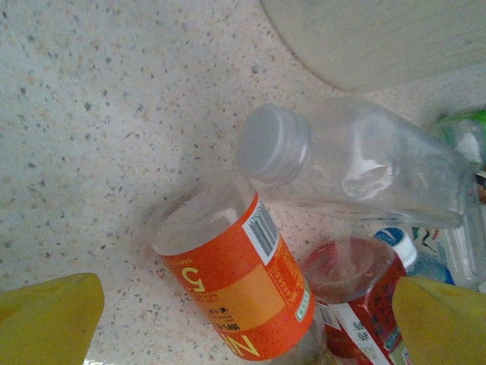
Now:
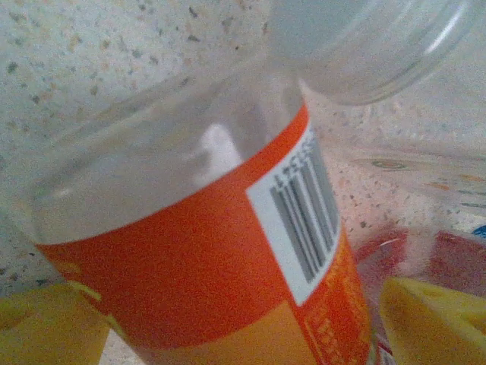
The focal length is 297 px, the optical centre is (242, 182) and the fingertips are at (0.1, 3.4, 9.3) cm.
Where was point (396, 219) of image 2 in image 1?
[327, 235]
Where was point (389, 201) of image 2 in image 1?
[321, 225]
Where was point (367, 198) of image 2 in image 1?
[305, 225]
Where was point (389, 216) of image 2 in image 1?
[322, 234]
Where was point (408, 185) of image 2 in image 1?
[328, 213]
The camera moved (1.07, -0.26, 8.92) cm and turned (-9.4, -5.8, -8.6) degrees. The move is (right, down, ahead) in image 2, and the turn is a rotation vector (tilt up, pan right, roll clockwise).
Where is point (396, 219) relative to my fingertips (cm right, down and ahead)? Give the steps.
Same point in image 1: (327, 235)
Lens distortion: small
Corrected for the turn = (327, 235) rotated by (9.4, 5.8, 8.6) degrees = (353, 201)
Parallax in x = 353 − 396 = -43 px
Pixels from centre = 353 − 242 = 111 px
Depth = (focal length × move right − pixels from centre × move ahead) / parallax = (297 × 1.07 − 111 × 8.92) / (-43) = (317.79 − 990.12) / (-43) = -672.33 / (-43) = 15.6 cm
Right of the camera = (x − centre x) × depth / focal length = (396 − 242) × 15.6 / 297 = 8.1 cm
Down from the camera = (y − centre y) × depth / focal length = (219 − 182) × 15.6 / 297 = 1.9 cm
From the fingertips = (right, down, depth) − fingertips = (8.1, 1.9, 15.6) − (0.1, 3.4, 9.3) = (8.0, -1.5, 6.3) cm
Between the fingers? no
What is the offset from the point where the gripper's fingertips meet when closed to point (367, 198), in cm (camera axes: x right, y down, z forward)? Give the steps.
Same point in image 1: (305, 225)
Lens distortion: small
Corrected for the turn = (305, 225) rotated by (9.4, 5.8, 8.6) degrees = (332, 188)
Parallax in x = 332 − 367 = -35 px
Pixels from centre = 332 − 242 = 90 px
Depth = (focal length × move right − pixels from centre × move ahead) / parallax = (297 × 1.07 − 90 × 8.92) / (-35) = (317.79 − 802.8) / (-35) = -485.01 / (-35) = 13.9 cm
Right of the camera = (x − centre x) × depth / focal length = (367 − 242) × 13.9 / 297 = 5.9 cm
Down from the camera = (y − centre y) × depth / focal length = (198 − 182) × 13.9 / 297 = 0.7 cm
From the fingertips = (right, down, depth) − fingertips = (5.9, 0.7, 13.9) − (0.1, 3.4, 9.3) = (5.8, -2.7, 4.6) cm
Between the fingers? no
